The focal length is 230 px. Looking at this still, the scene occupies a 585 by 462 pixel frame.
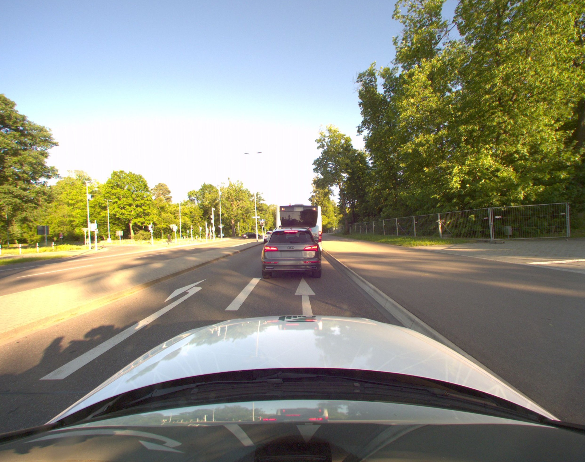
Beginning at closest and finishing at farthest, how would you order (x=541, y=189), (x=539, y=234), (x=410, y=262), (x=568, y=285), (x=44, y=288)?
1. (x=568, y=285)
2. (x=44, y=288)
3. (x=410, y=262)
4. (x=541, y=189)
5. (x=539, y=234)

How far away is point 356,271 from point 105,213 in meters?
80.5

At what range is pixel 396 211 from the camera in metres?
25.8

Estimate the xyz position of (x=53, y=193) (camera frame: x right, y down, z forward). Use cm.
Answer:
(-3125, -482, 3004)

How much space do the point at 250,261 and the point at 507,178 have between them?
1536cm

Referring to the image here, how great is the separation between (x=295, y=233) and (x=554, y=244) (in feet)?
40.6

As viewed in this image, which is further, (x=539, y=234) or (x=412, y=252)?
(x=539, y=234)

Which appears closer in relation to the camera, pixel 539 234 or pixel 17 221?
pixel 539 234

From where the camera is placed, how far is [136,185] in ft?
219

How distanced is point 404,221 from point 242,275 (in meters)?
21.2

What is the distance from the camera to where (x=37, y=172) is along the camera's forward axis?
2736 cm

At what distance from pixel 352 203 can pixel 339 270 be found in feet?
130

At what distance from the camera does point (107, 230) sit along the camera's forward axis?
6903 cm

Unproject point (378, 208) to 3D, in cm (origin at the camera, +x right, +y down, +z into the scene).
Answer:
(1347, -353, 3565)

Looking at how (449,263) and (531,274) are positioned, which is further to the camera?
(449,263)

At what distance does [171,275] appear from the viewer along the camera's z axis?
783 cm

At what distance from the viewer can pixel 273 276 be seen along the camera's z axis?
6780 mm

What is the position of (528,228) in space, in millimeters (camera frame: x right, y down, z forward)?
(14752, -149, 14110)

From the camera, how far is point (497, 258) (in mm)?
7851

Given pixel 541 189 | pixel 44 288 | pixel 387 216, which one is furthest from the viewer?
pixel 387 216

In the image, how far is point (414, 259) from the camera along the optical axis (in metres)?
8.93

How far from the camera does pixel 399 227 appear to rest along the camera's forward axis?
24.5m

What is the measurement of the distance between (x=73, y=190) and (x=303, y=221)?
304ft
